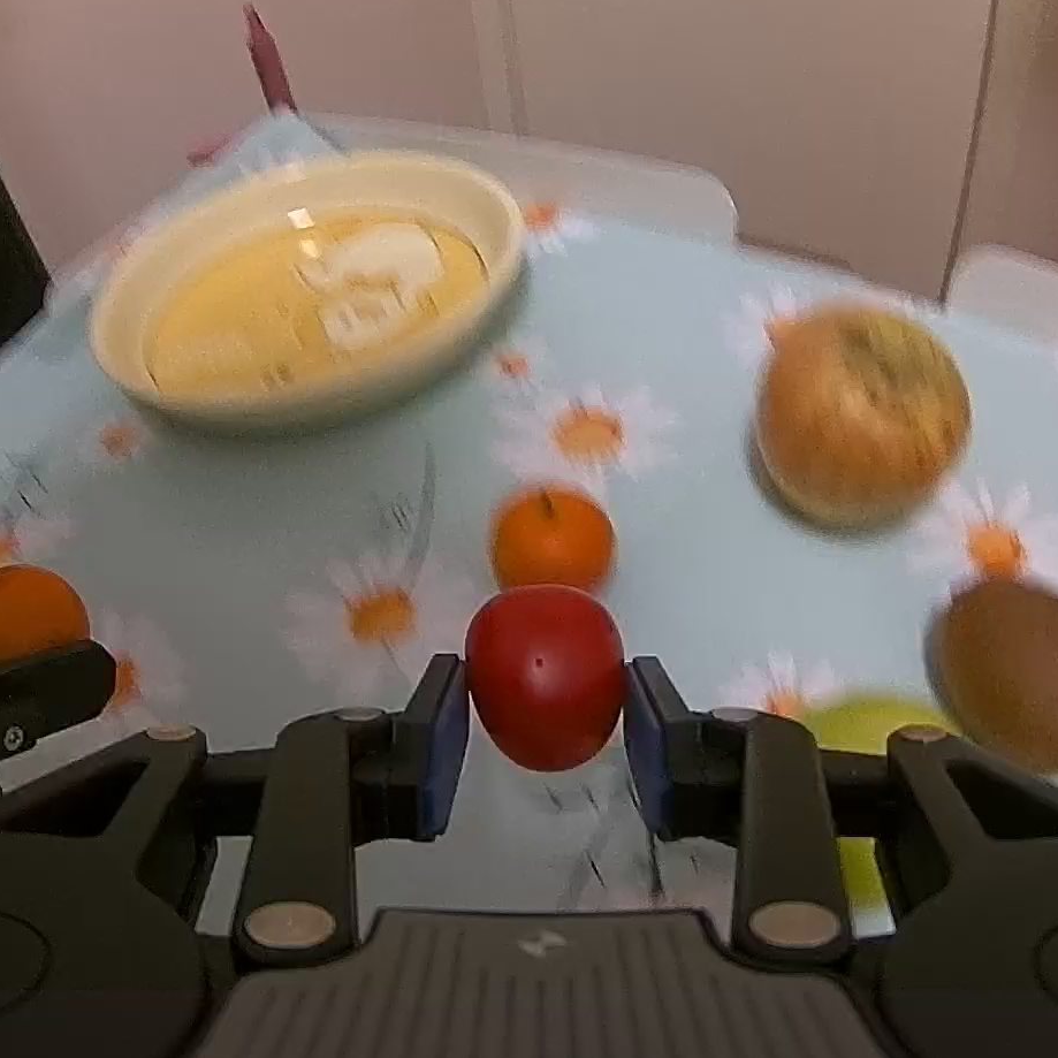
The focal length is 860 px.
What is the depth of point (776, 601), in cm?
26.0
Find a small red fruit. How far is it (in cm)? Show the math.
Pixel: (546, 674)
Endpoints: (533, 585), (561, 770)
Size in pixels = sqrt((561 - 533)^2 + (770 - 585)^2) = 187 px
Real size: about 3.2 cm
Depth = focal length * real size / size in pixels = 860 * 3.2 / 187 = 14.7 cm
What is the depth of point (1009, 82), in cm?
95.3
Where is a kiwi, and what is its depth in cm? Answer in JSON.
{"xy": [1032, 674], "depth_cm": 19.7}
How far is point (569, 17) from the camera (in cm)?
123.1
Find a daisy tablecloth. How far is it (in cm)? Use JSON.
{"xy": [252, 515], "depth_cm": 30.5}
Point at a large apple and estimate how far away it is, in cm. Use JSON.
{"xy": [860, 415], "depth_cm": 23.6}
